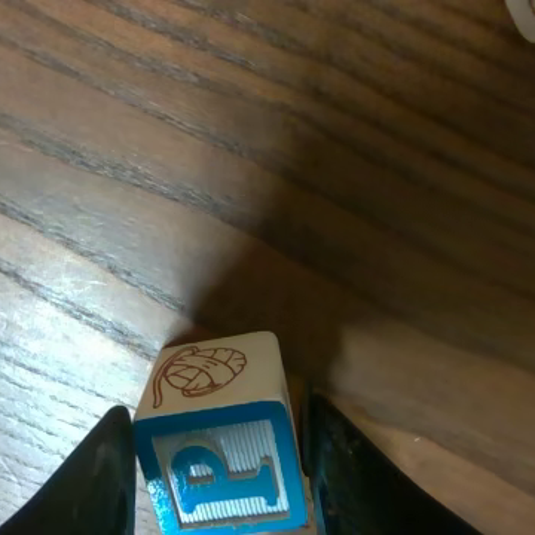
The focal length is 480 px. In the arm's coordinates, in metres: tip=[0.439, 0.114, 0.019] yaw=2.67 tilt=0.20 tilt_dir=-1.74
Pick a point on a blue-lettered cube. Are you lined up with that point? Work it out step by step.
Blue-lettered cube: pixel (214, 431)
Spot straight below the gripper: (204, 442)
Gap right in the picture ≈ 0.003 m
Gap up in the picture ≈ 0.007 m
Picture right, in the arm's axes = (cos(yaw), sin(yaw)) = (cos(2.67), sin(2.67)) = (-0.891, 0.454)
Picture up, in the arm's axes = (-sin(yaw), cos(yaw)) = (-0.454, -0.891)
Move = gap right * picture right + gap up * picture up = 0.003 * (-0.891, 0.454) + 0.007 * (-0.454, -0.891) = (-0.006, -0.005) m
Target = tip + move = (0.439, 0.114) + (-0.006, -0.005) = (0.433, 0.109) m
Distance to move = sqrt((-0.006)^2 + (-0.005)^2) = 0.008 m
Lined up (within 0.02 m)? 0.008 < 0.02, so yes
